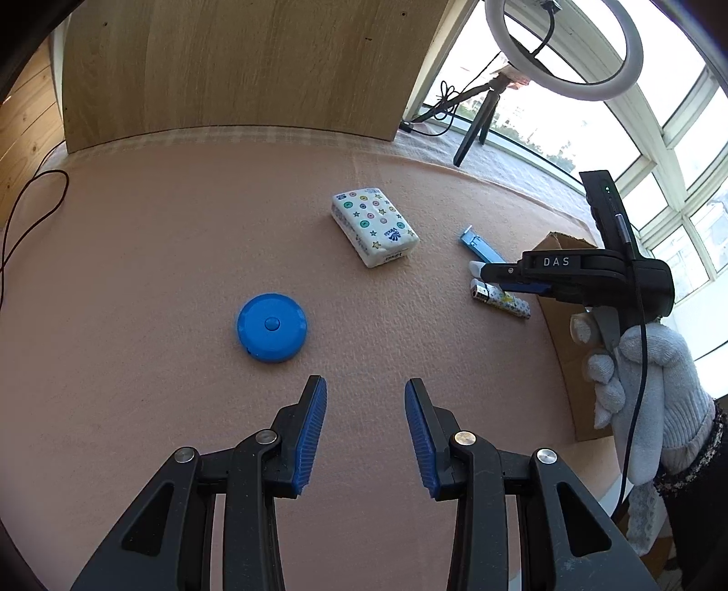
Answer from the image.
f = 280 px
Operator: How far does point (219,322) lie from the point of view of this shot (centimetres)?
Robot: Approx. 18.4 centimetres.
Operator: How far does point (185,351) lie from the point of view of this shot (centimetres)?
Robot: Approx. 16.7 centimetres.
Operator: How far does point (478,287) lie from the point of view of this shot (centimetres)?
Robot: Approx. 26.3 centimetres.
